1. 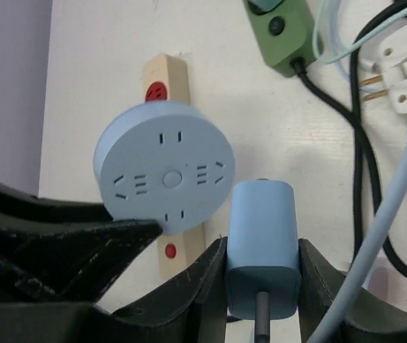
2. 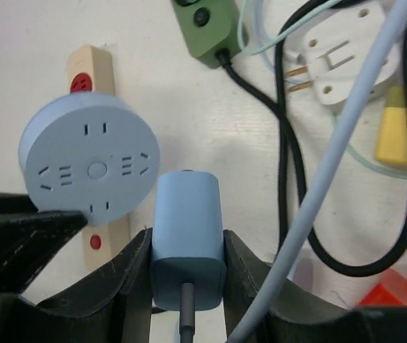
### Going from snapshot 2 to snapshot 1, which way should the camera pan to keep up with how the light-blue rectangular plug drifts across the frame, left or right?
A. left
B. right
B.

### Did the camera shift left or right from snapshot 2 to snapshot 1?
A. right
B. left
B.

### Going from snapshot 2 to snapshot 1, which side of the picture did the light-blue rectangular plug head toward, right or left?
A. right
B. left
A.

